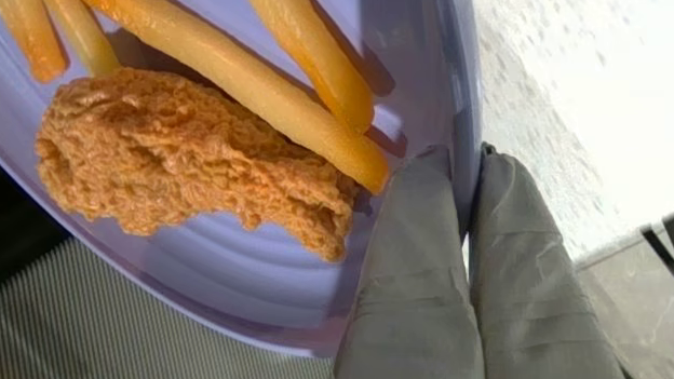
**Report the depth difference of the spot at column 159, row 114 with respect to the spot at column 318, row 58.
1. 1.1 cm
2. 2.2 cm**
2. 2.2 cm

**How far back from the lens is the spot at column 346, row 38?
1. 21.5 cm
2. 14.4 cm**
2. 14.4 cm

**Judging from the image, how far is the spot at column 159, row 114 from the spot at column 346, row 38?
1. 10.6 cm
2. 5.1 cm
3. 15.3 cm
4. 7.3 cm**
2. 5.1 cm

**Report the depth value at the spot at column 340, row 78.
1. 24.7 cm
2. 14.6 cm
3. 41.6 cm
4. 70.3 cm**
2. 14.6 cm

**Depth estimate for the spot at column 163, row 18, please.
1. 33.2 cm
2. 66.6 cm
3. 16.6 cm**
3. 16.6 cm

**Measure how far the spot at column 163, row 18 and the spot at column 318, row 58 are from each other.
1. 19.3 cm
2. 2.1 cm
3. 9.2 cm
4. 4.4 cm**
4. 4.4 cm

